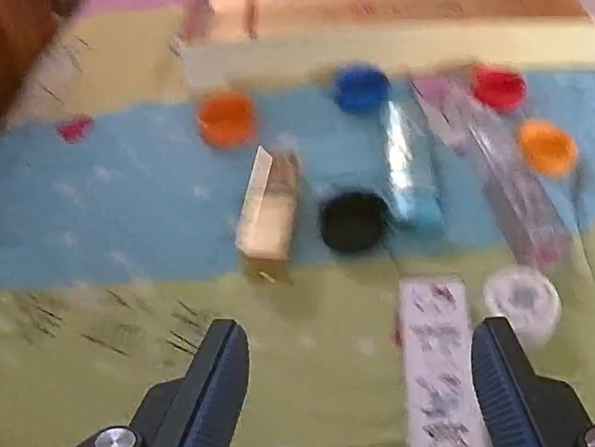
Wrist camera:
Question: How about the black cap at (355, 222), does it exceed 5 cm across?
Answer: nope

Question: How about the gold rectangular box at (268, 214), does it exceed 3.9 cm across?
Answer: nope

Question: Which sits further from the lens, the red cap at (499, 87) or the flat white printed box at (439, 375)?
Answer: the red cap

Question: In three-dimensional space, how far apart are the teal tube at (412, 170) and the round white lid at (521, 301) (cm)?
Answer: 8.1 cm

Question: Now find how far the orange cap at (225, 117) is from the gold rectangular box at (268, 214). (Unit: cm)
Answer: 8.2 cm

